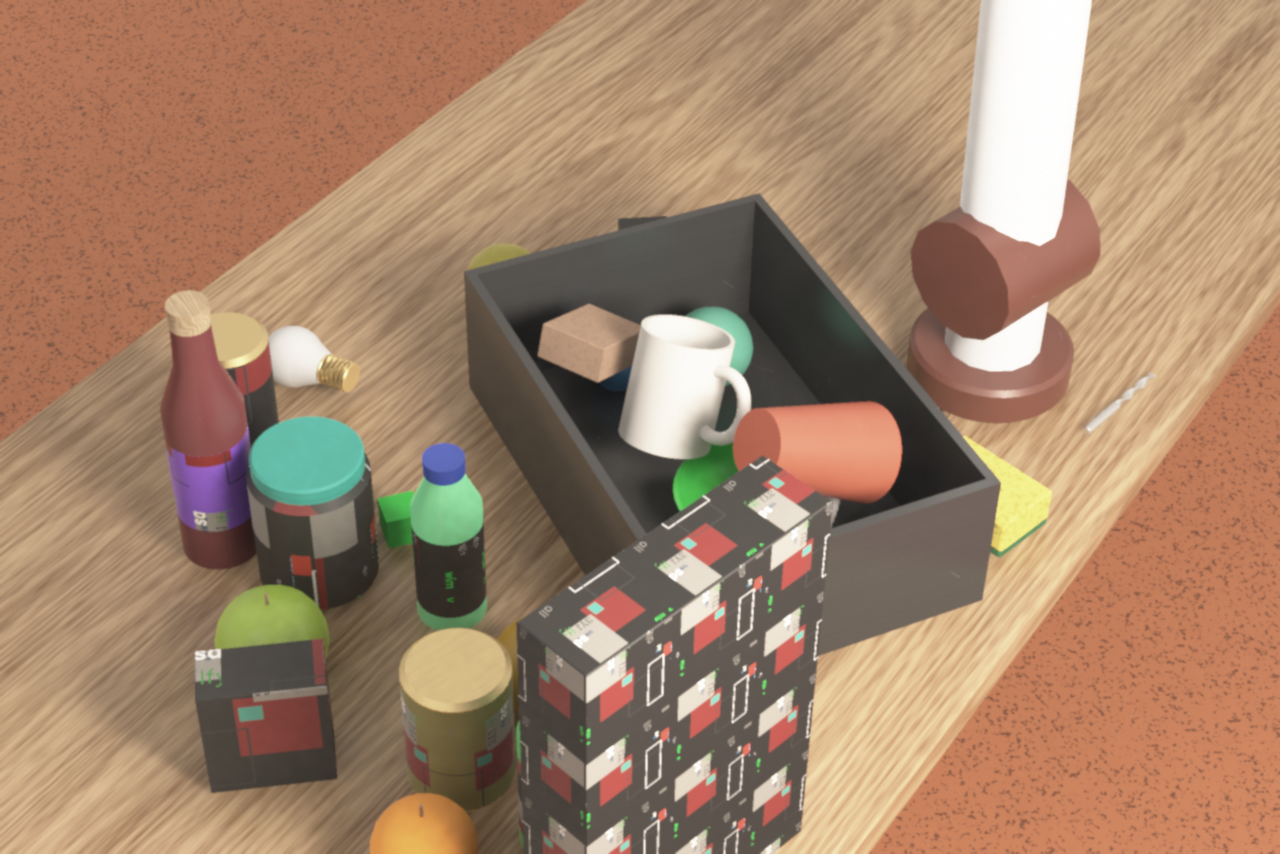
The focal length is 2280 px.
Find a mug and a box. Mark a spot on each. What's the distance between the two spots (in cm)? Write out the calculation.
Mug: pixel (680, 388), depth ≈ 170.5 cm
Box: pixel (590, 342), depth ≈ 173.5 cm
Offset across the image ≈ 7.7 cm
Depth offset = 173.5 − 170.5 = 3.0 cm
Straight-line distance = √(offset across the image² + depth offset²) = √(7.7² + 3.0²) = 8.3 cm
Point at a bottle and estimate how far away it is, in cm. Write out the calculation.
Pixel: (206, 441)
Opposite edges: (164, 435), (246, 424)
Apparent size = √((246 − 164)² + (435 − 424)²) = 83 px
Physical size ≈ 5.8 cm
Distance = focal length × physical size / apparent size = 2280 × 5.8 / 83 = 159.3 cm
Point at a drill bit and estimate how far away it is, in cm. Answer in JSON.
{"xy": [1116, 405], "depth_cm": 185.2}
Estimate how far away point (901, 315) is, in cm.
194.7
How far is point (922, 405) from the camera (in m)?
1.683
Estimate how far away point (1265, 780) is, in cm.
256.9
